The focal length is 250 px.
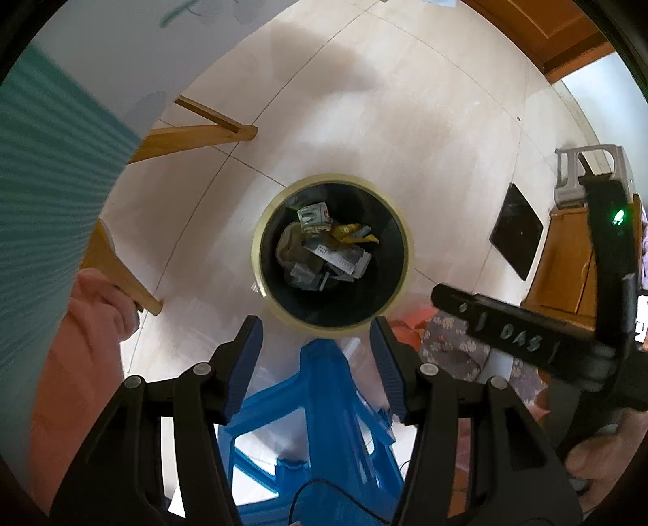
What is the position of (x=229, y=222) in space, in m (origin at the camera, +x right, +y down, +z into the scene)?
(-0.246, -0.092, 0.662)

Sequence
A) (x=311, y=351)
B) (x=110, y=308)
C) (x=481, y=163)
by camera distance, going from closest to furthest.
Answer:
1. (x=110, y=308)
2. (x=311, y=351)
3. (x=481, y=163)

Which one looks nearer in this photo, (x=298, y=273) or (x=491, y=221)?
(x=298, y=273)

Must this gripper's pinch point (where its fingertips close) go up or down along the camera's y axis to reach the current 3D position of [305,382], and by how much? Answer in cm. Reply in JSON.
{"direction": "down", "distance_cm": 26.1}

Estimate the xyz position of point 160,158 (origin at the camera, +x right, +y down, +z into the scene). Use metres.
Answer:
(-0.493, -0.307, 0.626)

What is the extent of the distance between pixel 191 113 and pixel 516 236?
1267 millimetres

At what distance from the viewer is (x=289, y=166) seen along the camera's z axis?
67.5 cm

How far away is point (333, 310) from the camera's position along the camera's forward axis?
0.510m

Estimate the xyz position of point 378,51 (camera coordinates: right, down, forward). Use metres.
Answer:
(0.230, -0.774, 0.687)

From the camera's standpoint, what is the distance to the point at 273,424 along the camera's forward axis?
0.686 meters

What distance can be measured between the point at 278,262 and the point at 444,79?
0.955 metres

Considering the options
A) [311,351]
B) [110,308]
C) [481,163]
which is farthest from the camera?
[481,163]

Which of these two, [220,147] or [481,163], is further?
[481,163]

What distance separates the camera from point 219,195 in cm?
65.5

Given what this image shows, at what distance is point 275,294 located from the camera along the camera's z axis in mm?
430

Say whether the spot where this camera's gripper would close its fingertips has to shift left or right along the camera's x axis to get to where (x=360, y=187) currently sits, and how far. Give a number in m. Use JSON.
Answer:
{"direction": "right", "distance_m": 0.074}

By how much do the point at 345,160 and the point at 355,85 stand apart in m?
0.293

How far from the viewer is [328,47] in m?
0.667

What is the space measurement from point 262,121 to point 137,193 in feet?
1.494

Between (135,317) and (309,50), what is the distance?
963 mm

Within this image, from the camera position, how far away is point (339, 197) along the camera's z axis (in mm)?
511

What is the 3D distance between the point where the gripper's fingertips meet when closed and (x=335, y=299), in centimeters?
46.2

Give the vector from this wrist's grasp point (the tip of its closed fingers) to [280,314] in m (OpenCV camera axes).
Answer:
(-0.060, 0.061, 0.264)

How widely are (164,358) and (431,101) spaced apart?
1.289m

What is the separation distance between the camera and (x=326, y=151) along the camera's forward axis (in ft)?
2.248

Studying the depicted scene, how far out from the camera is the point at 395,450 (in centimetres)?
73.4

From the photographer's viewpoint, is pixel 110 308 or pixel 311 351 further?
pixel 311 351
